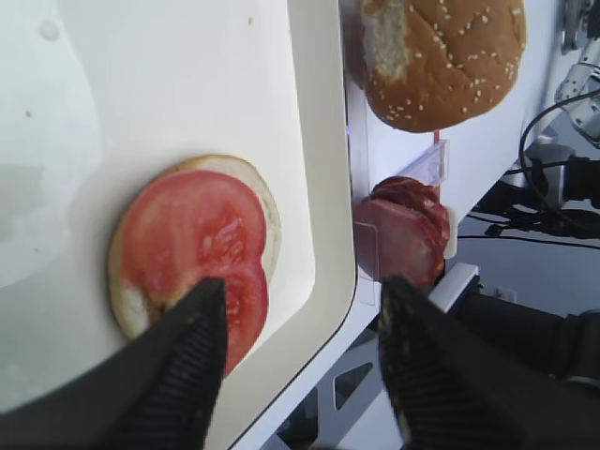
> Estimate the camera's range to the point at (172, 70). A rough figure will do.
178 millimetres
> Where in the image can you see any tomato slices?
(193, 245)
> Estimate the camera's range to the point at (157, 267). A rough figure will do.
164 millimetres
